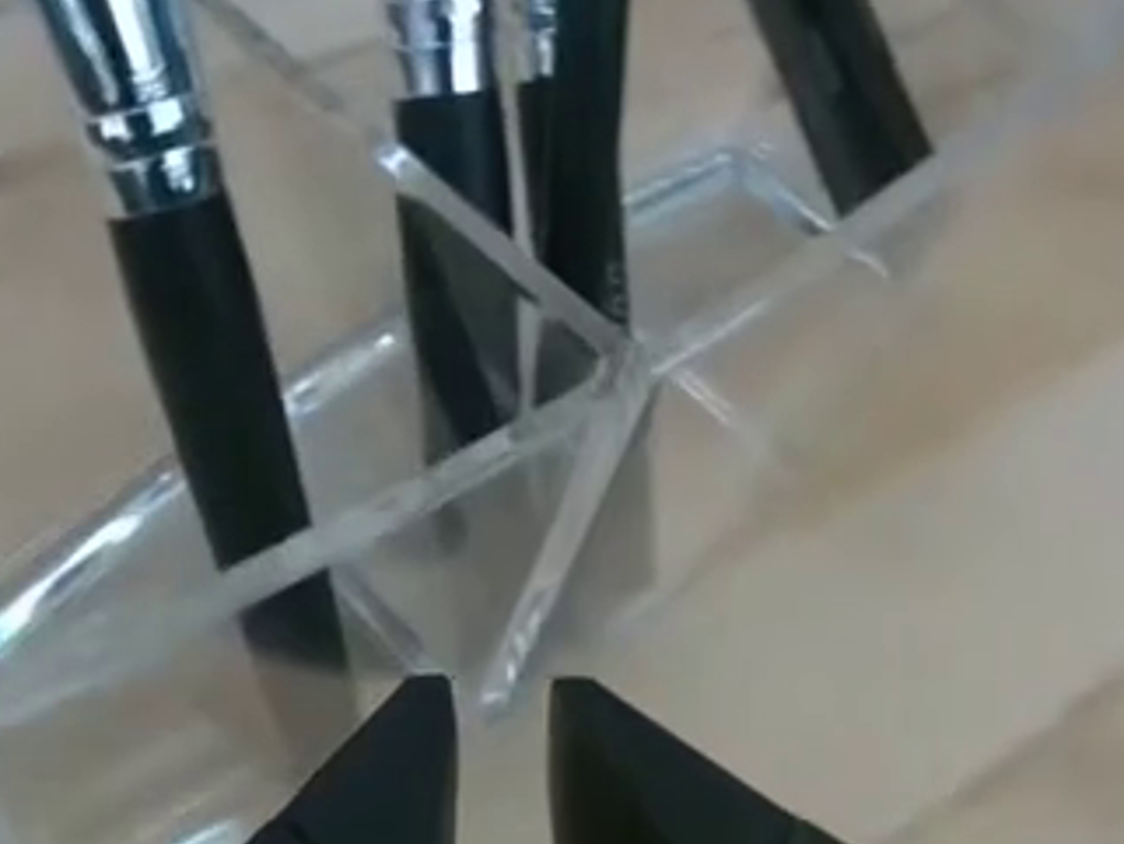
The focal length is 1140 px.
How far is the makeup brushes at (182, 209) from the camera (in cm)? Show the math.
True size: about 1.3 cm
Opposite edges: (111, 233), (227, 195)
Apparent size = sqrt((227 - 111)^2 + (233 - 195)^2) = 122 px
Distance from the camera = focal length * true size / apparent size = 1140 * 1.3 / 122 = 12.1 cm
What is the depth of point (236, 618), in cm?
14.1
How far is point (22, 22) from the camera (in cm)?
22.1
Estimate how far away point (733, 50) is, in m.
0.239
